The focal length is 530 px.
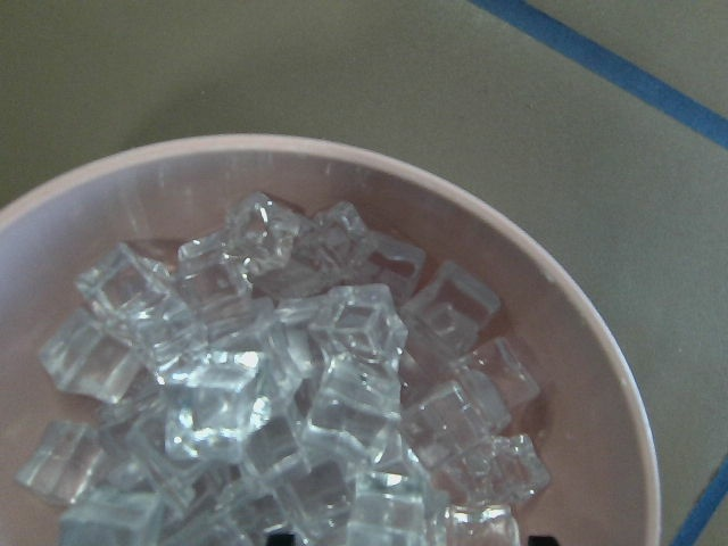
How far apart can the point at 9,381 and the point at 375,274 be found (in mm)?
122

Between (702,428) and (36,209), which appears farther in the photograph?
(702,428)

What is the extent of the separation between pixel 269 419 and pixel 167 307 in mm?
48

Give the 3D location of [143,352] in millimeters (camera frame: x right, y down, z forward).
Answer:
(-70, 25, 165)

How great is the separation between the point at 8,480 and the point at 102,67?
15.4 centimetres

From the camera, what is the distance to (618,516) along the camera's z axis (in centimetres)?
14.3

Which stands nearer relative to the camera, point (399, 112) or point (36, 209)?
point (36, 209)

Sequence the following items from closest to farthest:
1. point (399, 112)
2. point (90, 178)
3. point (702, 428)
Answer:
point (90, 178) < point (399, 112) < point (702, 428)

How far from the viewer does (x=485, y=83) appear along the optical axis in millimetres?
211

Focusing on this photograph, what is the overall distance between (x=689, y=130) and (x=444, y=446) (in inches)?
6.43

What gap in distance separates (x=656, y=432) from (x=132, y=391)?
217 mm

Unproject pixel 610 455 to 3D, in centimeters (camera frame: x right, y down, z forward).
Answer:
(6.6, 5.0, 14.2)

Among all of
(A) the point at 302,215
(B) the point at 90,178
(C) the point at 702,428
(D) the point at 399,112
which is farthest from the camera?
(C) the point at 702,428

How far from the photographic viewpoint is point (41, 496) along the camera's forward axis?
0.178 metres

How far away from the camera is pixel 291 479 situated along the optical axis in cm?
16.3

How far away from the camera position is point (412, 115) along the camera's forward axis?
0.212 m

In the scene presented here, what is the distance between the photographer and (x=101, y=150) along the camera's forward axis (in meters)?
0.212

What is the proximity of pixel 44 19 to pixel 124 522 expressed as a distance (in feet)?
0.618

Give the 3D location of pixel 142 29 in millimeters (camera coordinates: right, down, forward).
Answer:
(-87, -95, 206)

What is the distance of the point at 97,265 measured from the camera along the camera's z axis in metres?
0.163

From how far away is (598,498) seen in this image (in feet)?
0.495

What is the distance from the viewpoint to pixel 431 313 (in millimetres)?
172

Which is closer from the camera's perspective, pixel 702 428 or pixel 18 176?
pixel 18 176
